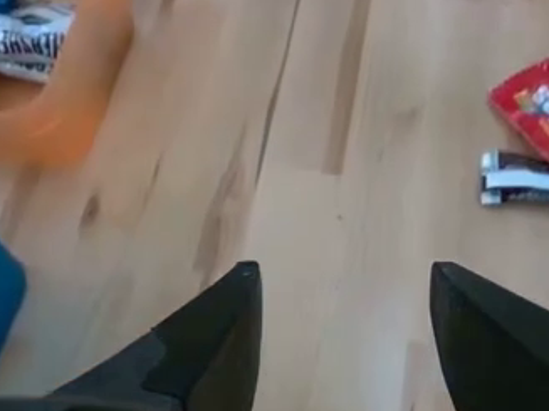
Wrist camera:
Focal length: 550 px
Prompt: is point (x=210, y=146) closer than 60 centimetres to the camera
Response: Yes

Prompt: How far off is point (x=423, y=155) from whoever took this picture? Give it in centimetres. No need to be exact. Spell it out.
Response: Twenty-nine centimetres

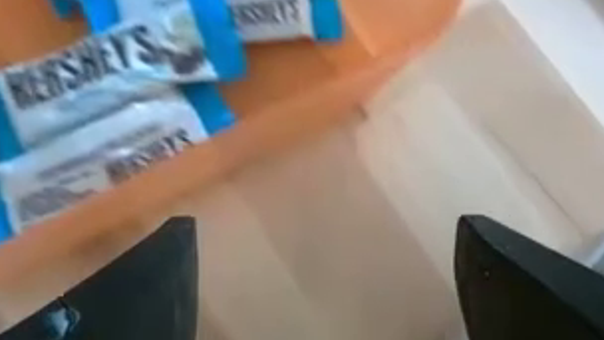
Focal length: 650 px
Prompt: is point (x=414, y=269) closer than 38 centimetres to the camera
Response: Yes

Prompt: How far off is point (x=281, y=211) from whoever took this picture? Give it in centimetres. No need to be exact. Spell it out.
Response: Twenty-three centimetres

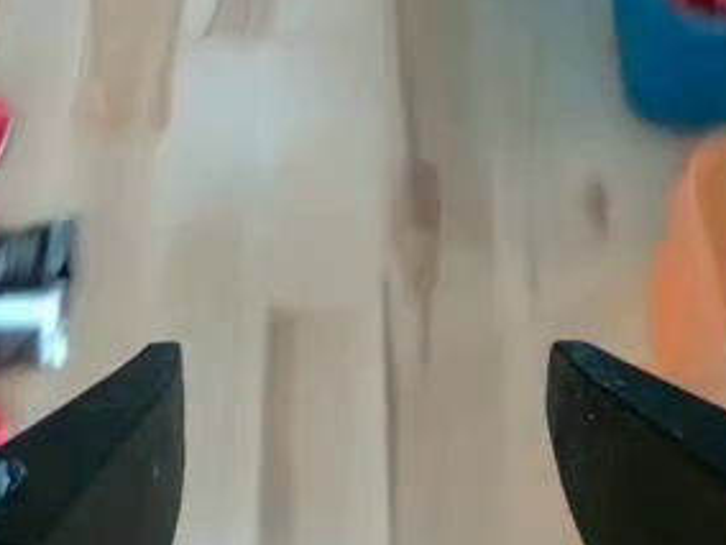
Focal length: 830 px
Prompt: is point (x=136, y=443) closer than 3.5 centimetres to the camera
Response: No

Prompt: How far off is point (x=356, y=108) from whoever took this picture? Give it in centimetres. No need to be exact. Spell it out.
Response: Thirty-five centimetres

